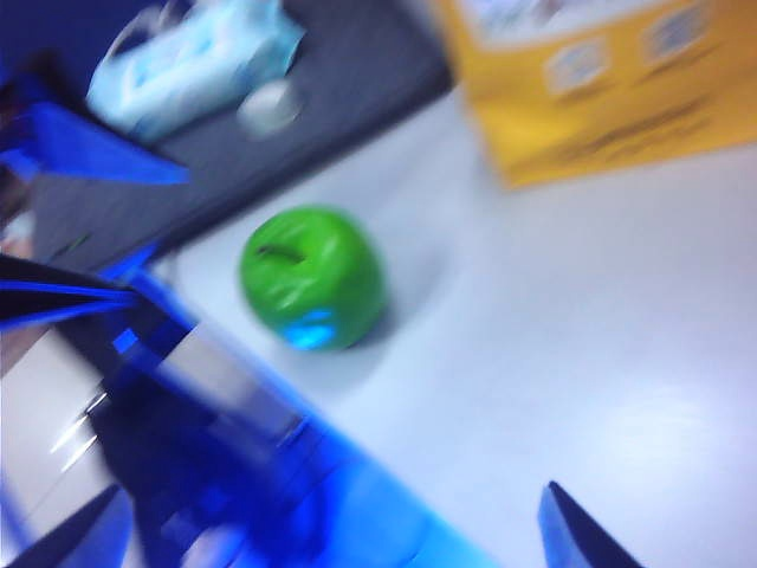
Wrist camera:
Along the direction of approach, how far does the bag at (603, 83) lie ahead of the tips? Answer in millimeters.
Answer:
200 mm.
gripper to the apple: go left or go right?
Answer:
Left.
To aim straight at the bag, how far up or down in the gripper's own frame should the gripper travel? Answer in millimeters.
Answer:
30 mm up.
Identify whether the bag is left or right of the gripper in the image.
Answer:
Right.
What's the approach distance from the fingertips to the apple? Answer in millimeters.
Answer:
168 mm.
